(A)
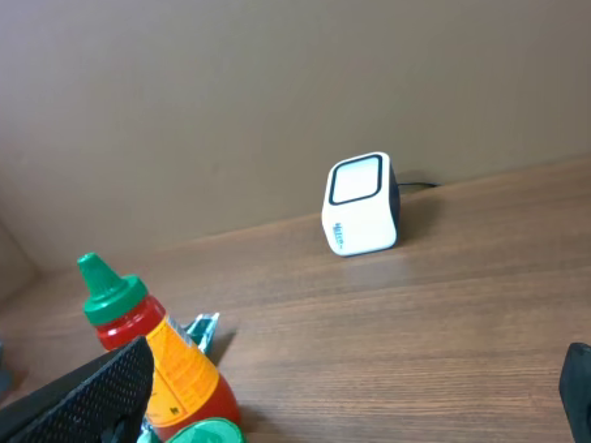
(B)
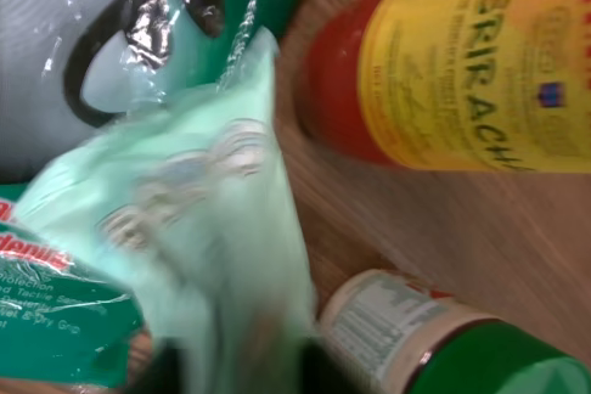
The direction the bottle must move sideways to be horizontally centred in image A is right.
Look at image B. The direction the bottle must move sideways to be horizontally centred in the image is left.
